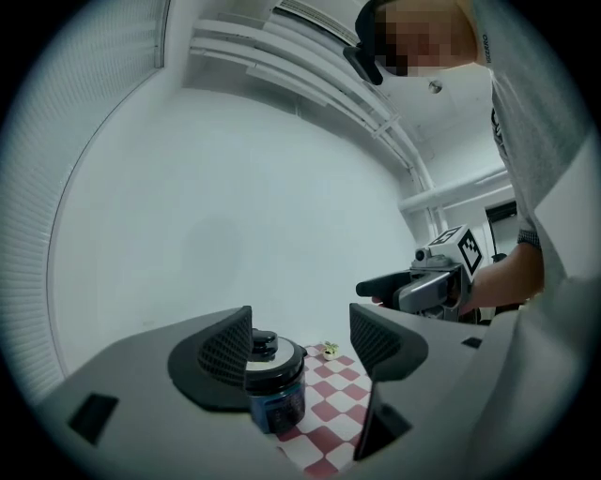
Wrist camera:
Input: Is the camera closer to pixel x=396, y=153 than to pixel x=370, y=261? Answer yes or no.
Output: No.
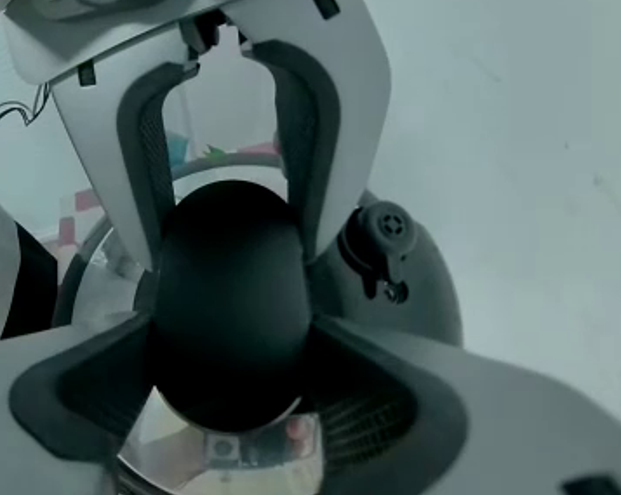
Input: Is the camera closer to pixel x=164, y=40 than to pixel x=159, y=211? Answer yes or no.
Output: Yes.
